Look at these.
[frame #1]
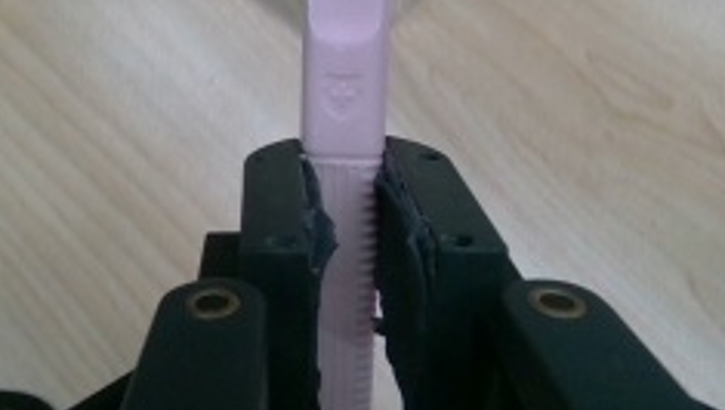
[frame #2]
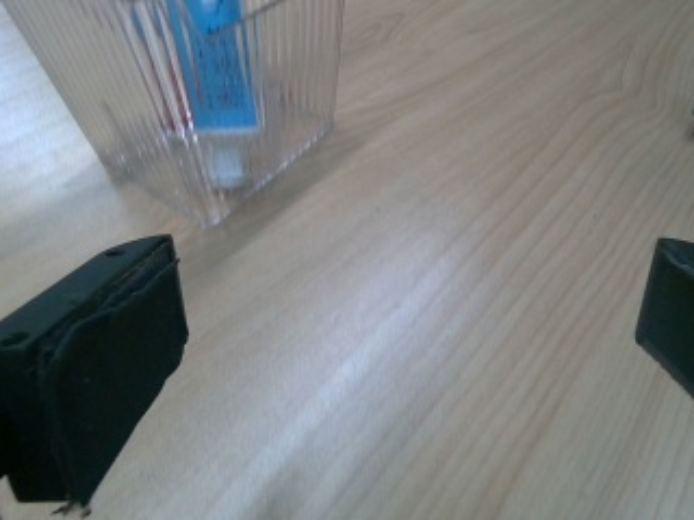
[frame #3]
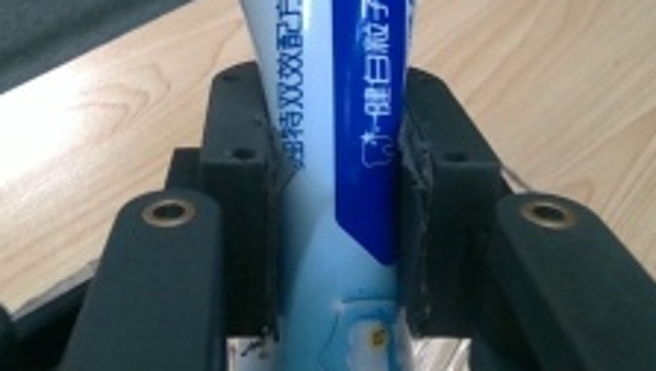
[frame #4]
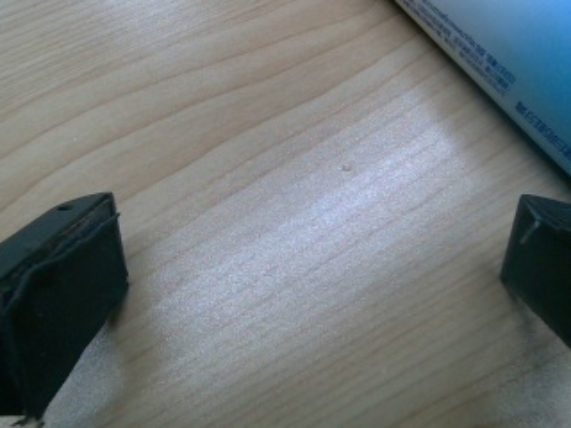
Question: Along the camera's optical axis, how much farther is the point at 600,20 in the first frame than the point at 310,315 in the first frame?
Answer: 7.9 inches

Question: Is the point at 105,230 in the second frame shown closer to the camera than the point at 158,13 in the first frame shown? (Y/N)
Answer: Y

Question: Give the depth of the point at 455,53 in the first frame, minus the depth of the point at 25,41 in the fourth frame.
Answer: 5.6 inches

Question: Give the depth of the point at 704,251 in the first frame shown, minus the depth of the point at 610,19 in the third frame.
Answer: -4.3 inches

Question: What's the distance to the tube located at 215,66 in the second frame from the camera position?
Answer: 6.9 inches

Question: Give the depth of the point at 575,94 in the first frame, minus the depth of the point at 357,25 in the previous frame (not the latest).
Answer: 7.2 inches

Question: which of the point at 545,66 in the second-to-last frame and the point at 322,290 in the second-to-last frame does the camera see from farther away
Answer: the point at 545,66 in the second-to-last frame

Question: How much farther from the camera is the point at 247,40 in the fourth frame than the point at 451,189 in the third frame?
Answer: 1.9 inches

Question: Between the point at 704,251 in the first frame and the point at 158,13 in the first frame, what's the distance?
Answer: 8.9 inches

